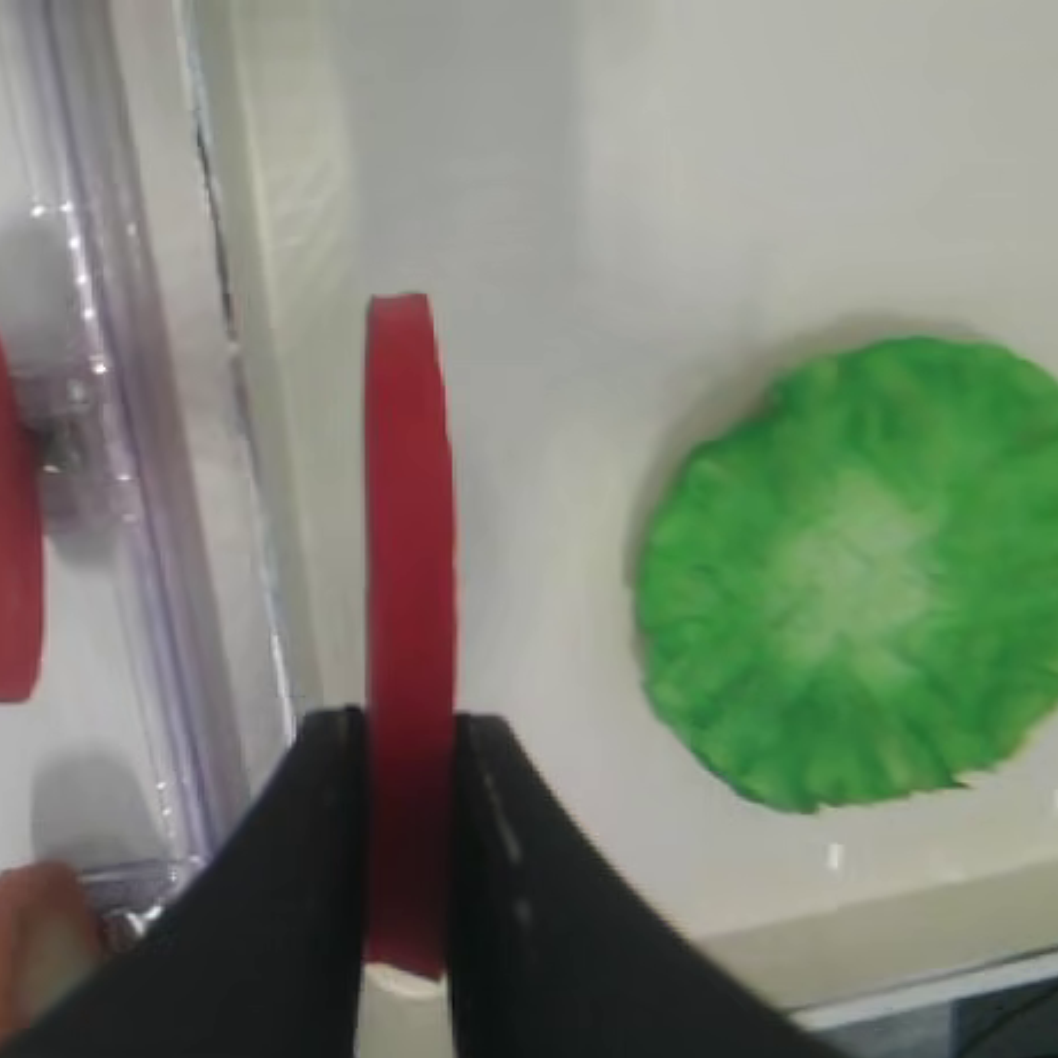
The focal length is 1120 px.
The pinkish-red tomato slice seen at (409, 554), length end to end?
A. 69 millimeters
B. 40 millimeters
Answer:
A. 69 millimeters
